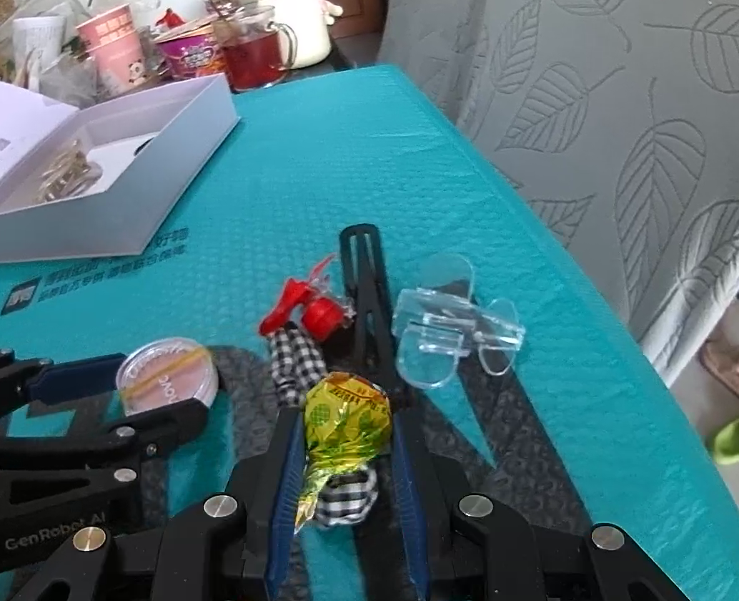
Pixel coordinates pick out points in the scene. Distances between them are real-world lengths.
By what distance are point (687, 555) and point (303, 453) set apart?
0.465 ft

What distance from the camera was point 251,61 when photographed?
0.49 m

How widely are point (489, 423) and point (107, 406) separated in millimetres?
191

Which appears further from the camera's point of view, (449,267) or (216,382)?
(449,267)

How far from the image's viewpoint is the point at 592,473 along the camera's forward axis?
144 millimetres

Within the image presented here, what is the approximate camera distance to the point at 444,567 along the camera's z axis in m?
0.06

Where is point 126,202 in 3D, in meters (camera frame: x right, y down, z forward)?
(-0.172, -0.071, 0.273)

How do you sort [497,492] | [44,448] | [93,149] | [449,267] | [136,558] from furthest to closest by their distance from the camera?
[93,149] > [449,267] > [497,492] > [44,448] > [136,558]

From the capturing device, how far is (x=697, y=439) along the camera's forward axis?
0.447 feet

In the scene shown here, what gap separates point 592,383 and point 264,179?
27.6 cm

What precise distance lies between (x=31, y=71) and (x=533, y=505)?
723 mm

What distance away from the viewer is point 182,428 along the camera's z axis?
0.16 meters

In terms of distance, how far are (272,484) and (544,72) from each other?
18.18 inches

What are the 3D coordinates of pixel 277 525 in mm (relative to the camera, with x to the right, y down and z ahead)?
(-17, 42, 73)

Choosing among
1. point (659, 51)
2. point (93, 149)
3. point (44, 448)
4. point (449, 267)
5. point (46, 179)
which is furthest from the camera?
point (93, 149)

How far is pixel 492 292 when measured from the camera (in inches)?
8.67

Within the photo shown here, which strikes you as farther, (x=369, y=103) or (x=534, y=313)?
(x=369, y=103)

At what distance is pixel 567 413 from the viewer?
6.52 inches

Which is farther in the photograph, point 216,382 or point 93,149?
point 93,149

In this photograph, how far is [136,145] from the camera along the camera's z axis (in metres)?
0.43

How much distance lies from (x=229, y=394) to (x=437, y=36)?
0.73 meters

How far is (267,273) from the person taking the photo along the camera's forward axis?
25.5cm

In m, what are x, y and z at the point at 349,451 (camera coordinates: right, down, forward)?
(-0.005, 0.040, 0.111)
